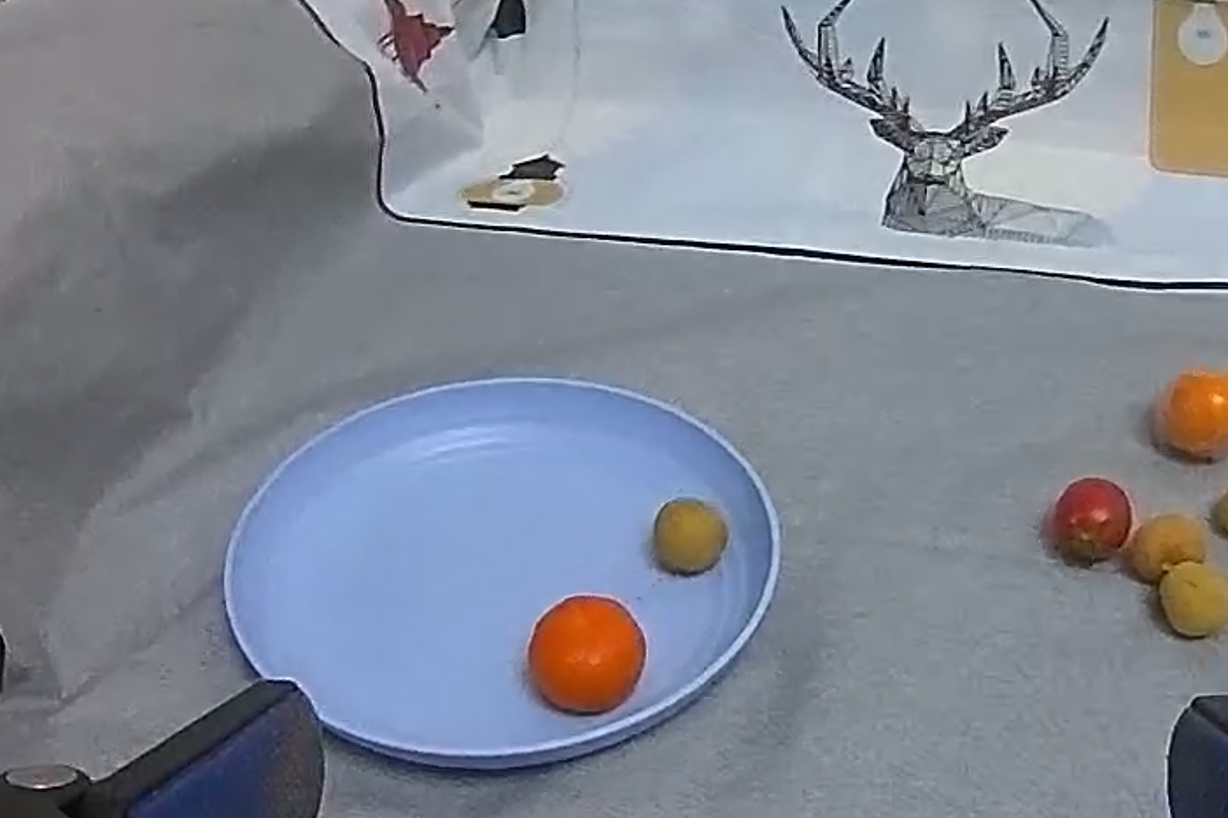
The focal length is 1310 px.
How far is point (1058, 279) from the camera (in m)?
0.64
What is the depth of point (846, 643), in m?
0.44
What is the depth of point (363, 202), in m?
0.67
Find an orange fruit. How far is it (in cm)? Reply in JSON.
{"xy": [587, 654], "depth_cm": 40.4}
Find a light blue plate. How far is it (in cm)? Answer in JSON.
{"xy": [395, 517], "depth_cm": 48.1}
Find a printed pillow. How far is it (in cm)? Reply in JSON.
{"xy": [1200, 62], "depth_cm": 70.5}
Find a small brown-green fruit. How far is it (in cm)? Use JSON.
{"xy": [692, 531], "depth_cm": 45.8}
